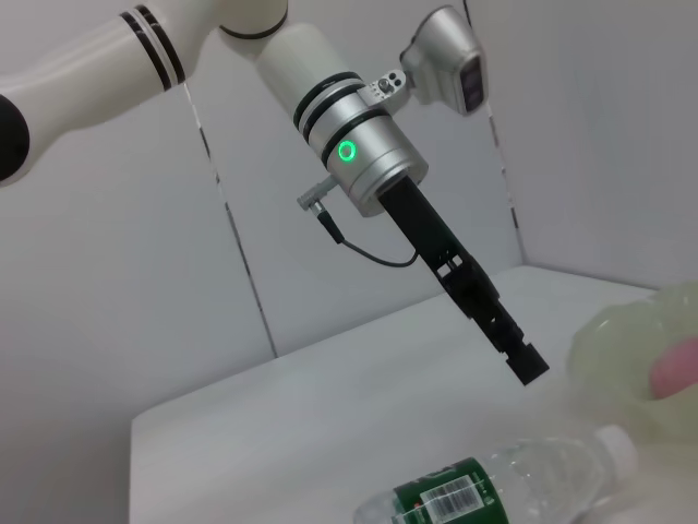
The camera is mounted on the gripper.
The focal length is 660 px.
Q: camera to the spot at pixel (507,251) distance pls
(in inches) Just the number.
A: 40.2
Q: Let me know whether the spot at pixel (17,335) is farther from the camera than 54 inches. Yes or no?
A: No.
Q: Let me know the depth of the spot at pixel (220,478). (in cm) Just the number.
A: 62.8
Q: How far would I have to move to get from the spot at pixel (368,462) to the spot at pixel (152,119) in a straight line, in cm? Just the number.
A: 51.2
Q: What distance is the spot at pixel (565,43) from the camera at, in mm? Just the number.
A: 763
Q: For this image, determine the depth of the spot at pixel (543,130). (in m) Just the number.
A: 0.858
